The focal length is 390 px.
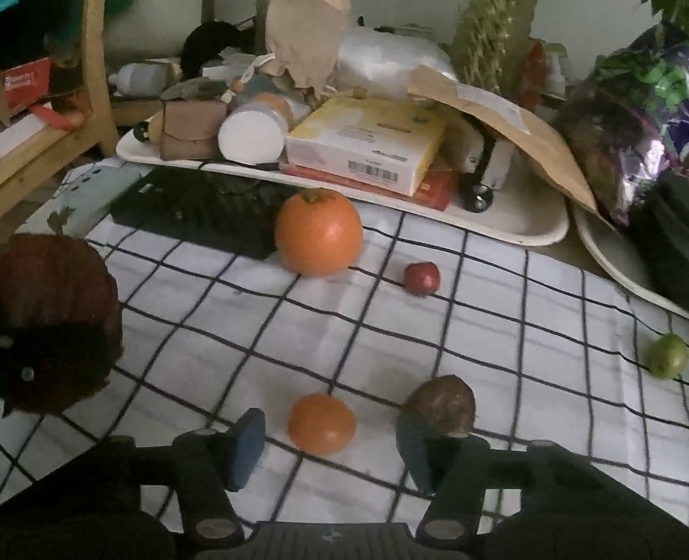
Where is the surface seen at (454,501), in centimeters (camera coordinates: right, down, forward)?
(2.1, 4.2, 6.4)

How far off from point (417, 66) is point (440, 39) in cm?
50.9

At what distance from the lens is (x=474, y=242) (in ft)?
0.86

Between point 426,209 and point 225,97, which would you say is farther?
point 225,97

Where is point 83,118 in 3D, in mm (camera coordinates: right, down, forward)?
(-486, -323, 574)

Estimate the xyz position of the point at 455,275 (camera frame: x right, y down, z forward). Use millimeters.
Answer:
(70, -4, 240)

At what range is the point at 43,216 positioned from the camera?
0.27 metres

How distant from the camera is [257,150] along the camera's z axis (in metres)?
0.29

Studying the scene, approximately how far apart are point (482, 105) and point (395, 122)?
8.5cm

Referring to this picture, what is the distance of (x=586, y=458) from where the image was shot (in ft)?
0.51

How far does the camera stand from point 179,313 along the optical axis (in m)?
0.21

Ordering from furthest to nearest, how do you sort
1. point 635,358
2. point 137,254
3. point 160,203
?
point 160,203
point 137,254
point 635,358

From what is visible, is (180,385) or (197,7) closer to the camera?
(180,385)

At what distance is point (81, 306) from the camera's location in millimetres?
118

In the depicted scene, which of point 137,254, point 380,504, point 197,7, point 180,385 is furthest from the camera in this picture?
point 197,7

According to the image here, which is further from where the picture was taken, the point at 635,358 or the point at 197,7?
the point at 197,7

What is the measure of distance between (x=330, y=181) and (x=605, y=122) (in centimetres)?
23.7

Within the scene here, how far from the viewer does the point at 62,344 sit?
0.10m

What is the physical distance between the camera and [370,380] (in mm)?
186

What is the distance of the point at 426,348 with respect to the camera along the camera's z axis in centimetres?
20.1

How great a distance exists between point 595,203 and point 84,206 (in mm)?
421

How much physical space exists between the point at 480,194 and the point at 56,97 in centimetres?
75.2

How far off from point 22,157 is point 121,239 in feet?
1.55
